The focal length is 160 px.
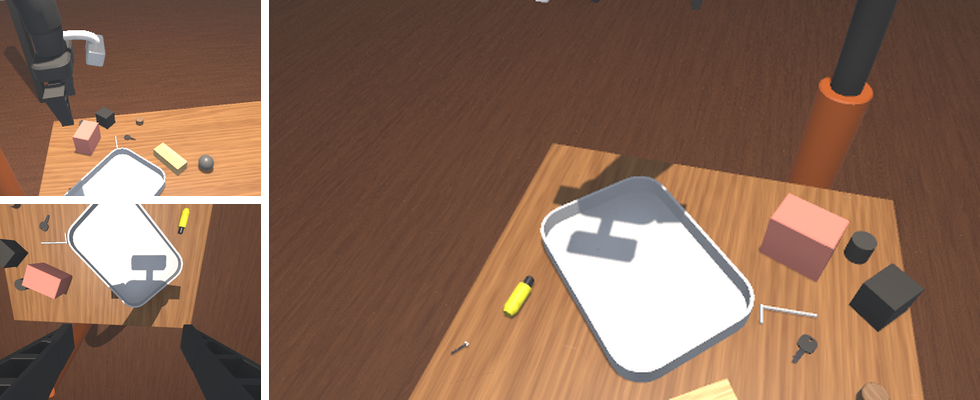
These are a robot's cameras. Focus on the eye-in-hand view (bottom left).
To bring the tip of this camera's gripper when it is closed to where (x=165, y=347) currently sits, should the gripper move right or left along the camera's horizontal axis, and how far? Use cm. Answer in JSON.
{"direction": "right", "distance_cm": 30.1}

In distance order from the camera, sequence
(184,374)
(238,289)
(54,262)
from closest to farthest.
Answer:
(54,262)
(238,289)
(184,374)

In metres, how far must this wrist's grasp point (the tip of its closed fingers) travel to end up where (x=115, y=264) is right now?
0.319

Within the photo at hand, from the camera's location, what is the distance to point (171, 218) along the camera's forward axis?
1.239 feet

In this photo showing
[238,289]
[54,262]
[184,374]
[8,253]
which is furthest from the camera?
[184,374]

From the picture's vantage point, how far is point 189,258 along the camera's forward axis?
406 mm

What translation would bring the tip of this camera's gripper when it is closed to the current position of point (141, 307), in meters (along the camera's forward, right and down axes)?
(0.331, 0.033, -0.009)

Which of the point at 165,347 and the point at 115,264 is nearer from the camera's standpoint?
the point at 115,264

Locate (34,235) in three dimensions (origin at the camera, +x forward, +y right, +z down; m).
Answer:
(0.389, -0.238, -0.164)

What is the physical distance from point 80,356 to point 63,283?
3.802 feet

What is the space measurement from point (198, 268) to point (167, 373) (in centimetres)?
126.6

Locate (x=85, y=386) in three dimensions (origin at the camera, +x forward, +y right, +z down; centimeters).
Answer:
(147.8, -42.3, 79.5)

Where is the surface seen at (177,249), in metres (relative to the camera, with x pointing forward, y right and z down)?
(0.399, 0.120, -0.132)

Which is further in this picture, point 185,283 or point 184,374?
point 184,374

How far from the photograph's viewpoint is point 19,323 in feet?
4.209

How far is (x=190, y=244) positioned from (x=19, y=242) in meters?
0.427

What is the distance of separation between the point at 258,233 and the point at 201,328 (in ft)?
2.561

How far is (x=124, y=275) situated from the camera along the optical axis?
0.416 meters

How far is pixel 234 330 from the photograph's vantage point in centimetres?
130.1

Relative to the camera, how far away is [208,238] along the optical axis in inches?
42.88

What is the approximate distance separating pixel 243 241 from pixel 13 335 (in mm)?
1911

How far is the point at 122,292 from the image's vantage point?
0.429m

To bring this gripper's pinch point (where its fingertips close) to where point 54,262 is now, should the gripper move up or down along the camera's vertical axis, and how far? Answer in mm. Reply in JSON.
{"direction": "up", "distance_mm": 128}

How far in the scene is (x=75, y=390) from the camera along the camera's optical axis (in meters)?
1.489

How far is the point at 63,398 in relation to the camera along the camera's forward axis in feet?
4.985

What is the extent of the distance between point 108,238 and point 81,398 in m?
1.623
